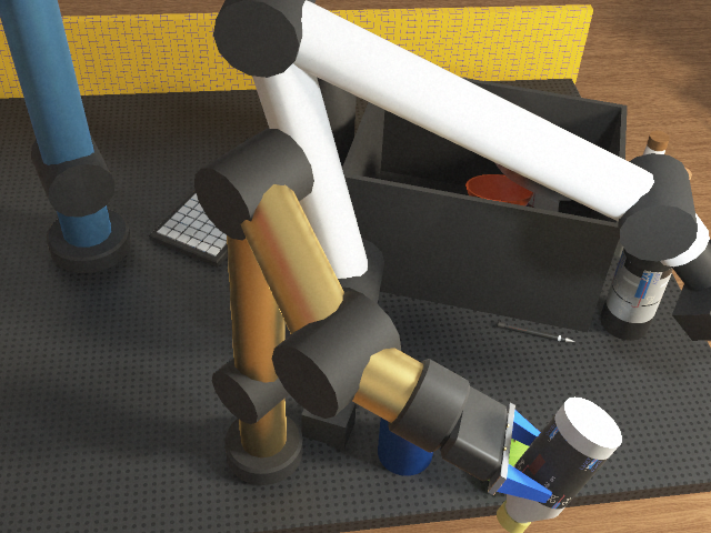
What's the distance from my viewpoint to the block at (330, 428)? Measure in cm. Tell me briefly.
The depth is 118.7 cm.

Please tell me the depth of the pen at (533, 332) as seen from the camera. Measure in cm. Tell me briefly.
I'd estimate 135.8 cm.

Need depth of point (264, 465) from the camera. Measure in cm. Tell me briefly.
It's 114.9 cm away.

which one closer to camera, the bowl at (498, 189) or the bottle at (561, 461)? Tell me briefly.
It looks like the bottle is nearer.

In this picture, how far from the camera is point (388, 81)? Measure in cm. Tell me briefly.
Estimated at 93.3 cm.

